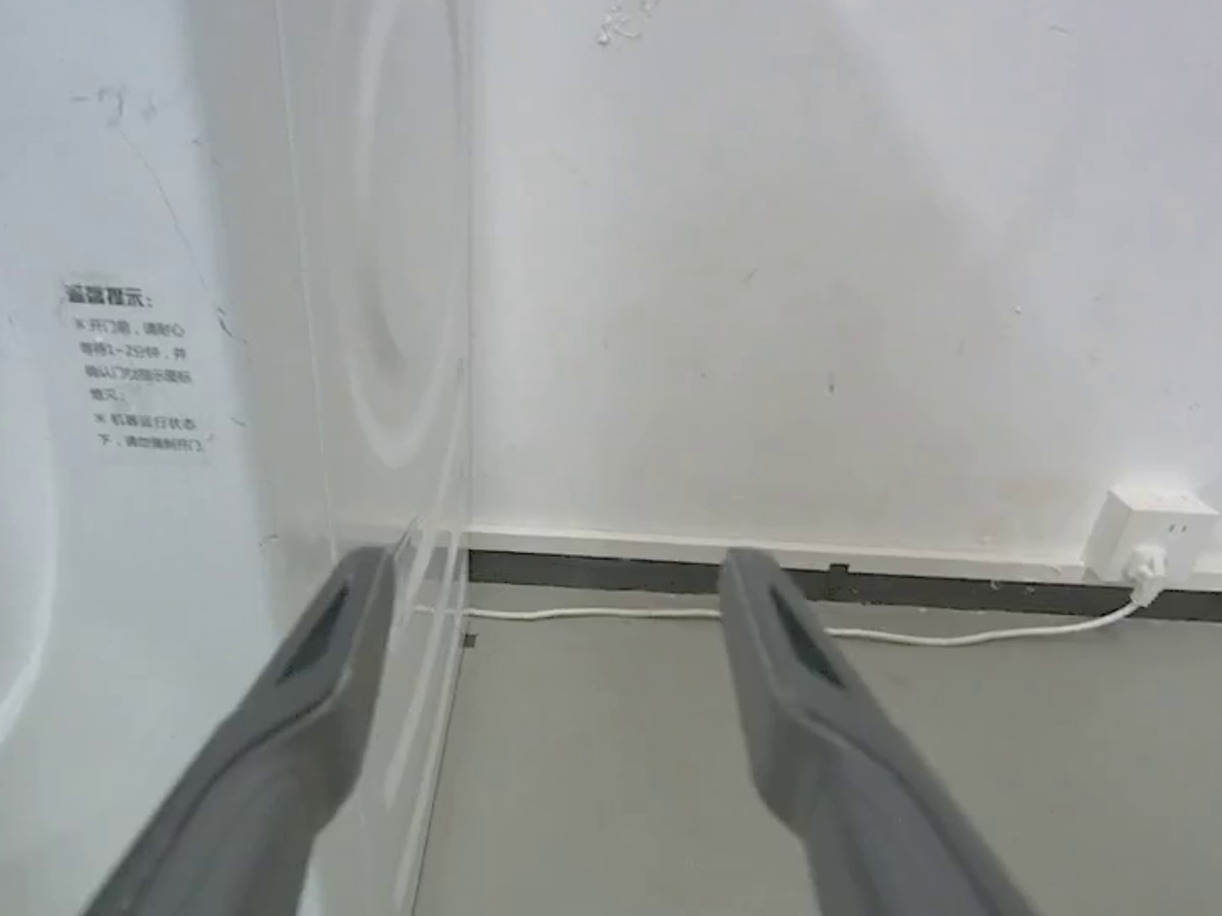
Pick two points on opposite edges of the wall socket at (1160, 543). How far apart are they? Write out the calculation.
Real size ≈ 10.8 cm
Edges: (1099, 517), (1195, 559)
Size in the image = sqrt((1195 - 1099)^2 + (559 - 517)^2) = 105 px
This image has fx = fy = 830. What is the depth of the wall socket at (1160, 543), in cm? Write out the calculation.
Distance from the camera = focal length * real size / size in the image = 830 * 10.8 / 105 = 85.4 cm
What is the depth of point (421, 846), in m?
0.603
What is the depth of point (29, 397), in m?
0.246
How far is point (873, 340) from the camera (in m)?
0.744
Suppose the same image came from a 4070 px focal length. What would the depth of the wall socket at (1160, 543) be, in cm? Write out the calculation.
Distance from the camera = focal length * real size / size in the image = 4070 * 10.8 / 105 = 418.6 cm
